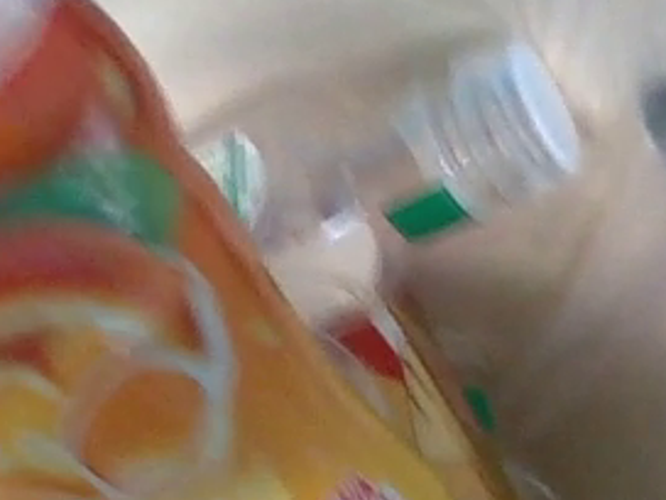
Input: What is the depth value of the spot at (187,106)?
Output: 0.298 m
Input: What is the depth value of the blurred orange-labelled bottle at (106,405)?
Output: 0.121 m
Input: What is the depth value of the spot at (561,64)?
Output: 0.259 m
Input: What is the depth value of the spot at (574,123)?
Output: 0.271 m
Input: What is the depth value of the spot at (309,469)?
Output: 0.147 m
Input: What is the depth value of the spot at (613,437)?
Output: 0.305 m
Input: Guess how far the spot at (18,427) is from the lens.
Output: 0.118 m
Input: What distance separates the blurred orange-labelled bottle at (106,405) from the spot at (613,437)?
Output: 0.220 m
